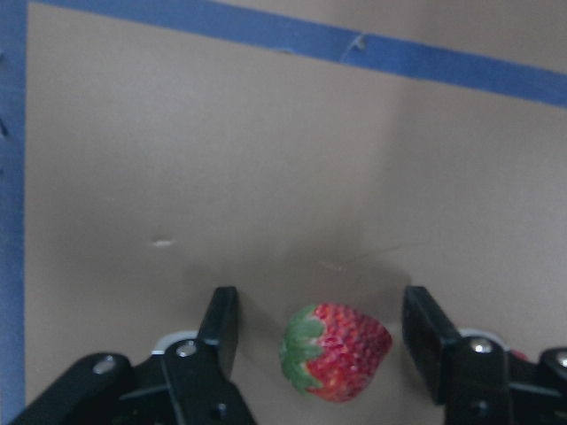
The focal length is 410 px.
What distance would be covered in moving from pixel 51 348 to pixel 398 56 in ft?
0.515

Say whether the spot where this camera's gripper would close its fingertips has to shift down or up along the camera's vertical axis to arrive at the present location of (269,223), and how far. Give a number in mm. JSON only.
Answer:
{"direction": "up", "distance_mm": 34}

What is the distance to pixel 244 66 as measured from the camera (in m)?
0.123

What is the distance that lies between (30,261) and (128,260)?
0.033 meters

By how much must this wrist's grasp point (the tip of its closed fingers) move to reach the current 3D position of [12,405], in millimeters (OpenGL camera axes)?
(-119, -37, -1)

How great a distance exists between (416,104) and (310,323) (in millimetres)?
76

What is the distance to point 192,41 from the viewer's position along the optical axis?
121 millimetres

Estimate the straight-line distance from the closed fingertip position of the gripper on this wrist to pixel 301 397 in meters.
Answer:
0.036

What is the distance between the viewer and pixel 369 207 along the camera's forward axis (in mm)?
138

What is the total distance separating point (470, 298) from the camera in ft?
0.492

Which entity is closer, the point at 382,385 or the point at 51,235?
the point at 51,235

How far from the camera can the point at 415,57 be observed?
0.124 m

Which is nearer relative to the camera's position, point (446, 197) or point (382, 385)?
point (446, 197)

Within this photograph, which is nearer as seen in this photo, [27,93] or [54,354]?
[27,93]

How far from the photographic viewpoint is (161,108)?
0.415 ft

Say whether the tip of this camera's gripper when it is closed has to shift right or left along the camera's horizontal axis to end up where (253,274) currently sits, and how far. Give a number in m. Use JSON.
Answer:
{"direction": "left", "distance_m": 0.024}

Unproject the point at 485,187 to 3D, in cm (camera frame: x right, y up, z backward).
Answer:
(6.4, 0.8, -13.7)

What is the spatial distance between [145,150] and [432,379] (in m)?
0.114

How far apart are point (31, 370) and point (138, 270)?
61 millimetres

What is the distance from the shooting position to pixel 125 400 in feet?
0.320

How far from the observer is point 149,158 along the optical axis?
0.431ft

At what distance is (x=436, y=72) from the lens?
125 millimetres

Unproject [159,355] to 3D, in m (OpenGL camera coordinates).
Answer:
(-0.033, -0.037, -0.106)

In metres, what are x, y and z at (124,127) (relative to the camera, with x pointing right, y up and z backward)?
(-0.051, 0.026, -0.128)

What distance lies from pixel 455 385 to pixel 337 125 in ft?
0.258
